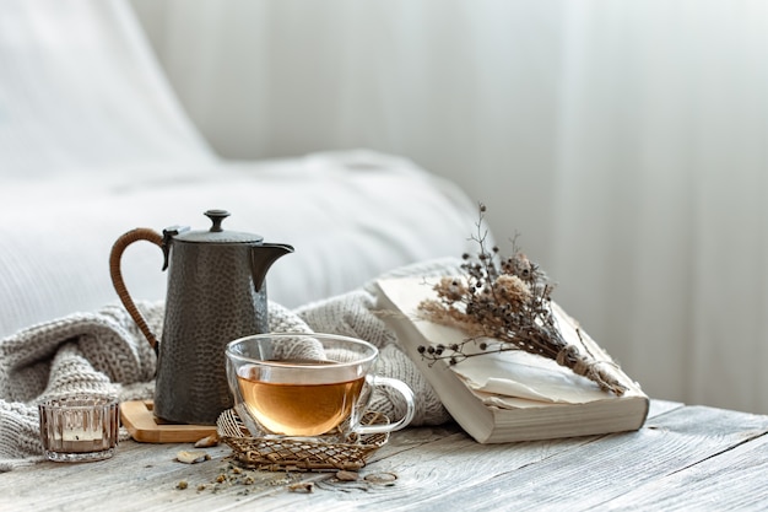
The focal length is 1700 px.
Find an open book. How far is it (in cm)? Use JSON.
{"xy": [512, 378], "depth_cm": 122.2}
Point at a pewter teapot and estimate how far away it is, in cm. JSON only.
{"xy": [200, 311], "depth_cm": 118.5}
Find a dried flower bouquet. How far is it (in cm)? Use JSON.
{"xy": [504, 314], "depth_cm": 122.2}
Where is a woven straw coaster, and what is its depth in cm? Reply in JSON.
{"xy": [298, 447], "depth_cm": 112.2}
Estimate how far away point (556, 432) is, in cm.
120.9
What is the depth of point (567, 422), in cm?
120.9
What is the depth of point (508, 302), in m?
1.224
